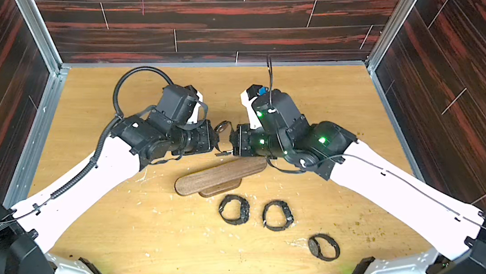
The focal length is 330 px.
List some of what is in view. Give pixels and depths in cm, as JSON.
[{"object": "black watch with strap", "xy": [290, 219], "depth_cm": 83.8}, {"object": "chunky black watch", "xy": [244, 214], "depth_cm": 84.0}, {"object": "thin black band watch", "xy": [314, 247], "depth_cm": 80.8}]
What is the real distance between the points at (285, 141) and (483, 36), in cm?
60.1
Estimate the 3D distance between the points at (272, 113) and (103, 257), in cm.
58.6
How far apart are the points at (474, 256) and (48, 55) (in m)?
1.230
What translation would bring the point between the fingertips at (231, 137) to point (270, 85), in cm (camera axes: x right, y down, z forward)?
6.9, -11.6, -9.2
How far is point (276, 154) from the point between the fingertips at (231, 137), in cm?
17.5
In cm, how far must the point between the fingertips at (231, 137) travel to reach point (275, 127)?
20.7
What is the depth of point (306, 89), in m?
1.154
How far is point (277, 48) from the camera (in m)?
1.200
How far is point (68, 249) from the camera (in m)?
0.833
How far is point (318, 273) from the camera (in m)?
0.797
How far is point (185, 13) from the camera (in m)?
1.060
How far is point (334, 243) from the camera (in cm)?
82.8
